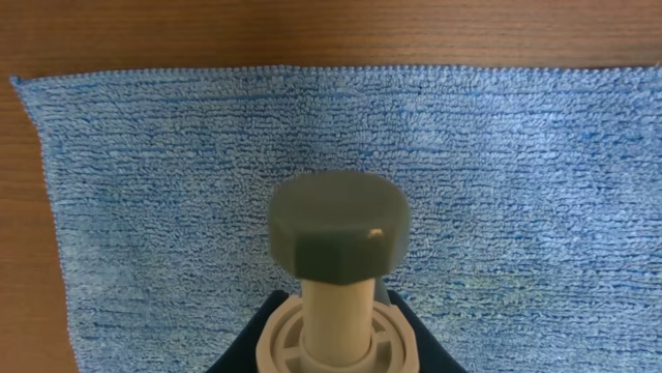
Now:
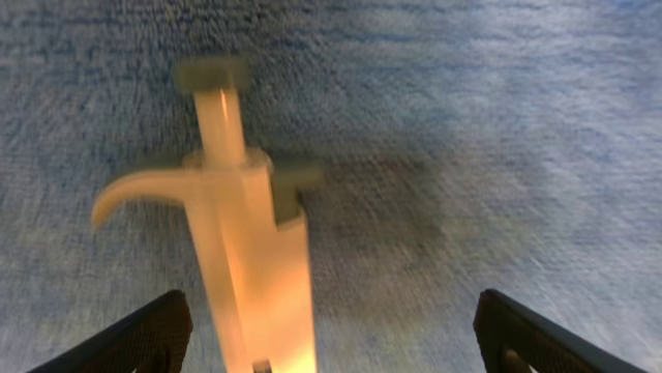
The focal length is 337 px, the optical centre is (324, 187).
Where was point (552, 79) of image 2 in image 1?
[540, 173]
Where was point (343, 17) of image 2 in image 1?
[392, 129]
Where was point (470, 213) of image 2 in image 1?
[483, 269]
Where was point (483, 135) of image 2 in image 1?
[492, 210]
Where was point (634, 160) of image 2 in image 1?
[609, 233]
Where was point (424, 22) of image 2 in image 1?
[447, 134]
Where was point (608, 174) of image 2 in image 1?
[590, 243]
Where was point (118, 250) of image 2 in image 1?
[210, 285]
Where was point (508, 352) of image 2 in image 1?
on the gripper
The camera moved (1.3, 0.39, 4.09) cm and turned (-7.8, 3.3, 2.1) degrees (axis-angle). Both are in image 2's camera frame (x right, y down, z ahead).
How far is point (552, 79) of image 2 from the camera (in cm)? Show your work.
Same point in image 1: (540, 173)
Lens distortion: small
Corrected for the turn = (540, 173) rotated by (7.8, -3.3, -2.1) degrees = (515, 120)
Shift in y = 120 - 79 = 41 px
Pixels from centre = 120 - 187 = -67 px
Depth = (focal length × move down - pixels from centre × move ahead) / shift = (337 × 0.39 - (-67) × 4.09) / 41 = (131.43 - (-274.03)) / 41 = 405.46 / 41 = 9.9 cm
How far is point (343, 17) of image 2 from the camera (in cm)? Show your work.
Same point in image 1: (392, 129)
Lens distortion: small
Corrected for the turn = (392, 129) rotated by (7.8, -3.3, -2.1) degrees = (371, 79)
Shift in y = 79 - 17 = 62 px
Pixels from centre = 79 - 187 = -108 px
Depth = (focal length × move down - pixels from centre × move ahead) / shift = (337 × 0.39 - (-108) × 4.09) / 62 = (131.43 - (-441.72)) / 62 = 573.15 / 62 = 9.2 cm
